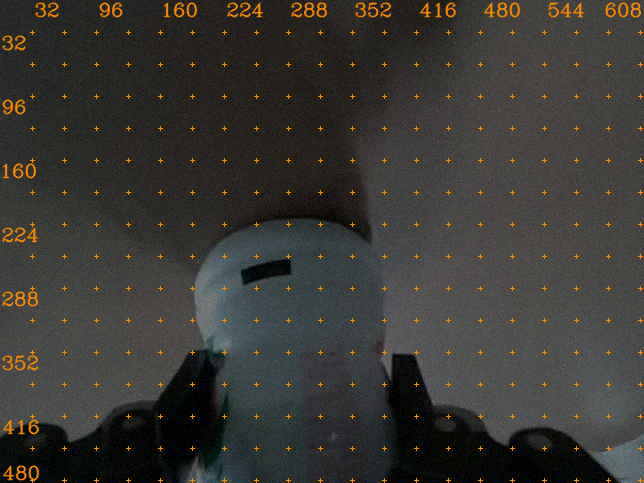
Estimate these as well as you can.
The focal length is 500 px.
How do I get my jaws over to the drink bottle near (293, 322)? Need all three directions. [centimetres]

Expressed in the hand's own frame, the displacement to the drink bottle near (293, 322) is 0.2cm to the left, 2.3cm up and 1.8cm back.

